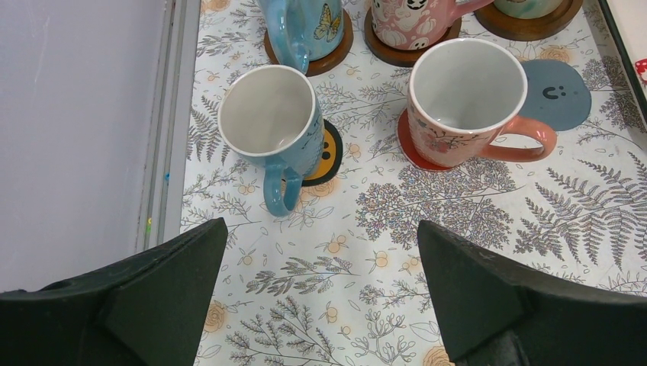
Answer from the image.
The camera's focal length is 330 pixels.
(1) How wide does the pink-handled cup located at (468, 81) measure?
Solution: Roughly 0.079 m.
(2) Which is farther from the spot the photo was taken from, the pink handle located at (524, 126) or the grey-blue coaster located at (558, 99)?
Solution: The grey-blue coaster.
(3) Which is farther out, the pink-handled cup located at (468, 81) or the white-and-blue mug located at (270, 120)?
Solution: The white-and-blue mug.
